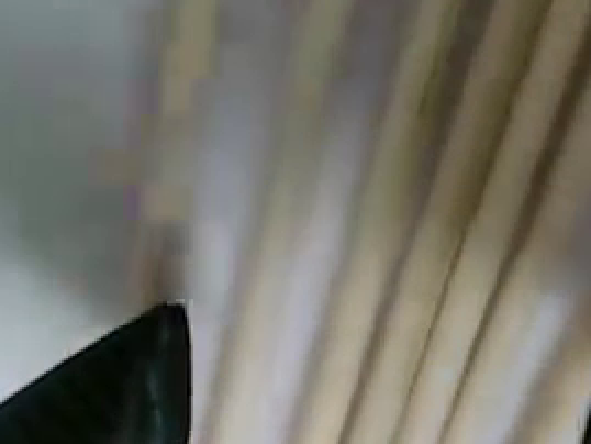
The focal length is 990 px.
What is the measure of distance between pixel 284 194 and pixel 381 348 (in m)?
0.027

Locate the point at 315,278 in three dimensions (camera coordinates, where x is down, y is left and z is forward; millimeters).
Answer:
(8, -3, 136)

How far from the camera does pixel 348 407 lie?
0.471ft

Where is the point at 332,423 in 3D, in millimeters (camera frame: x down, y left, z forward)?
(29, -5, 144)

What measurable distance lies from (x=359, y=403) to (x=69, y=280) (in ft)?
0.147

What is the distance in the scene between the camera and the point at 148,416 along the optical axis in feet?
0.393

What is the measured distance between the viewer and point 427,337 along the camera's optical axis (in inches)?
5.57

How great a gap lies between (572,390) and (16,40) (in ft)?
0.299

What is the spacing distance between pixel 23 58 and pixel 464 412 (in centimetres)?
7.9

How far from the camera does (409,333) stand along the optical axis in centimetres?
14.1

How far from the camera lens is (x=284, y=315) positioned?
13.7 centimetres

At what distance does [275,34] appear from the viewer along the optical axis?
124 millimetres

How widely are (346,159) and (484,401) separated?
4.2cm

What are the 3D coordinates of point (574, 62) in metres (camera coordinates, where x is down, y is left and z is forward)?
(-0.020, -0.035, 0.130)

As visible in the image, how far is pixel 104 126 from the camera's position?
4.88 inches

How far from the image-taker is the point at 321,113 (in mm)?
128

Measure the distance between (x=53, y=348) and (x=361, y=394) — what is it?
44 millimetres

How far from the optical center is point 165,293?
13.3cm
